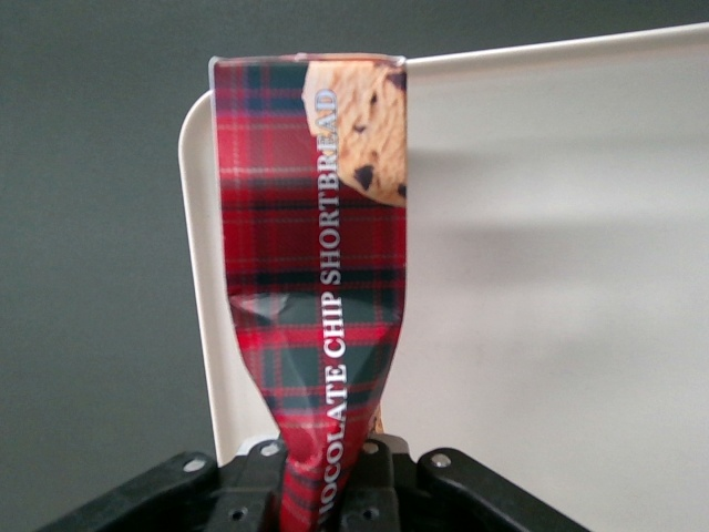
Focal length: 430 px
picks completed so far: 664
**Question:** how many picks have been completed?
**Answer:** 664 picks

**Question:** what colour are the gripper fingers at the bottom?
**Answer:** The gripper fingers are black.

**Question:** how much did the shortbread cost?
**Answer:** I can't tell the price of the shortbread from the photo.

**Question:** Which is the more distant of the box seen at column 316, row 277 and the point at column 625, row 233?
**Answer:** The point at column 625, row 233

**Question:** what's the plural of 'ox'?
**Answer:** oxen

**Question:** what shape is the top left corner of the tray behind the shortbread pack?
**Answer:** rounded

